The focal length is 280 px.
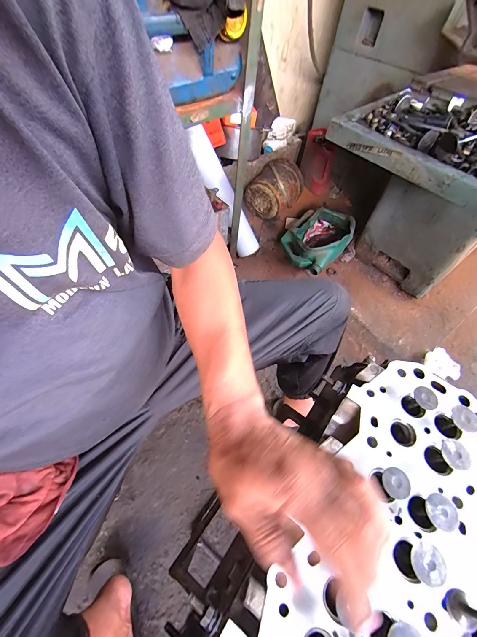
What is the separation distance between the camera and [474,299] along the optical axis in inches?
44.23

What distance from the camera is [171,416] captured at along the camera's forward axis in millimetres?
829

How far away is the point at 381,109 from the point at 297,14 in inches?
35.29

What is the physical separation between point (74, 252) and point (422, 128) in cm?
68.6

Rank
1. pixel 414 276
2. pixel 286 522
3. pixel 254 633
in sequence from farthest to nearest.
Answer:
pixel 414 276, pixel 254 633, pixel 286 522

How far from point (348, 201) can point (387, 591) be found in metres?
1.481

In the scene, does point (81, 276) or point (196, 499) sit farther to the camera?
point (196, 499)

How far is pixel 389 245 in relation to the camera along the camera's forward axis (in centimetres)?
105.7

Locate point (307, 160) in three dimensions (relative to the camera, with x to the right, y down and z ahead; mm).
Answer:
(344, -783, 1411)

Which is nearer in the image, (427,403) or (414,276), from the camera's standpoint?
(427,403)

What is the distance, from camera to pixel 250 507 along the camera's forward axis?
197mm

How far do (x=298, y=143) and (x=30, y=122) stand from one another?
157.0cm

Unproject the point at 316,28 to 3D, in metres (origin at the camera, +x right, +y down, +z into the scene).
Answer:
(0.341, -1.269, 1.248)

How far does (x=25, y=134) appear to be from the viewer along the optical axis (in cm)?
15.7

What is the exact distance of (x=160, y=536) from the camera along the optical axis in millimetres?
672

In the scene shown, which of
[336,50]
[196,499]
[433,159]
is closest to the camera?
[433,159]

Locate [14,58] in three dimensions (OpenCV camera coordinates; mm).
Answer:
(-116, -135, 147)

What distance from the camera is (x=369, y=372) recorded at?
0.366 metres

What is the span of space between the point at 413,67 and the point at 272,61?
0.575 m

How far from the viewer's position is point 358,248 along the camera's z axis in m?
1.174

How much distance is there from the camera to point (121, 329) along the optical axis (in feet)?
0.957

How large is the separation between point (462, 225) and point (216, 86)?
0.787m

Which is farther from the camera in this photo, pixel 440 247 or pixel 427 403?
pixel 440 247
